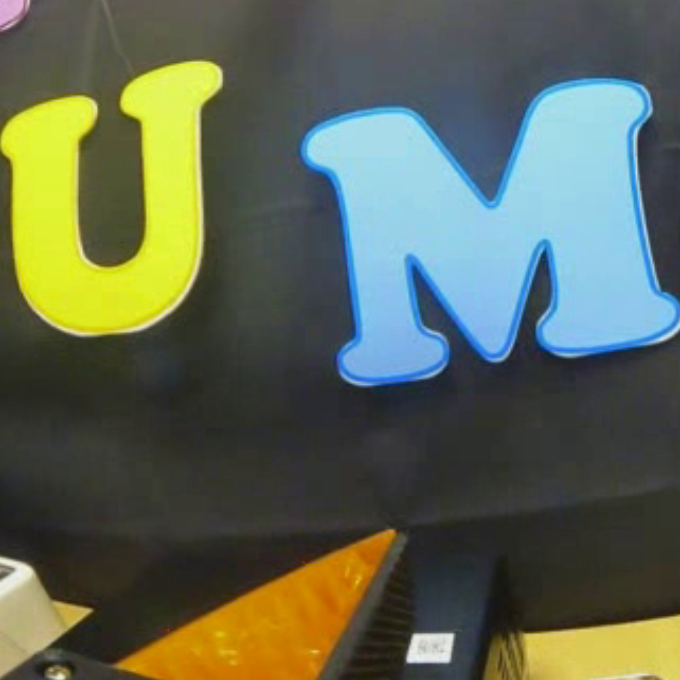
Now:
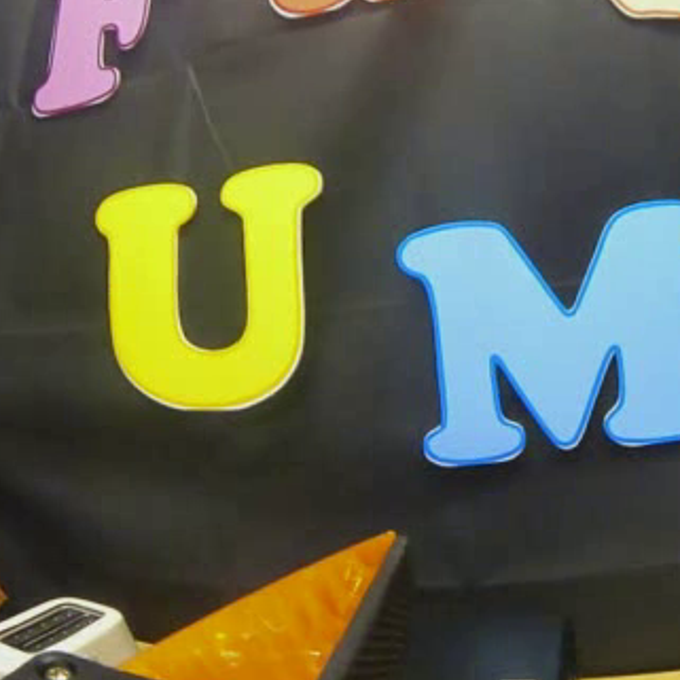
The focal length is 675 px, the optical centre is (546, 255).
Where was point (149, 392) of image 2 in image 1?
[51, 320]
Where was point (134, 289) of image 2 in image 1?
[35, 209]
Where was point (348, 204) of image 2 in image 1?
[252, 102]
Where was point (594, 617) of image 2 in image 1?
[529, 557]
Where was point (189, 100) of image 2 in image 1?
[96, 16]
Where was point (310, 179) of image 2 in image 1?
[210, 75]
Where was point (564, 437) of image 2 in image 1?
[492, 348]
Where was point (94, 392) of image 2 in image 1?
out of view
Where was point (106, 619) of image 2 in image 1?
[16, 575]
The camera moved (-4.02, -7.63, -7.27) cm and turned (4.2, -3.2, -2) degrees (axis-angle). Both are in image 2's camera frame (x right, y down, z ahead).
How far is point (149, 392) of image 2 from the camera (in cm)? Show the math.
In image 1: (51, 320)
Lens distortion: too large to triangulate
Depth ≈ 70.0 cm
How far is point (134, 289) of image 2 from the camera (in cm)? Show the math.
In image 1: (35, 209)
Lens distortion: too large to triangulate
Depth ≈ 71.9 cm
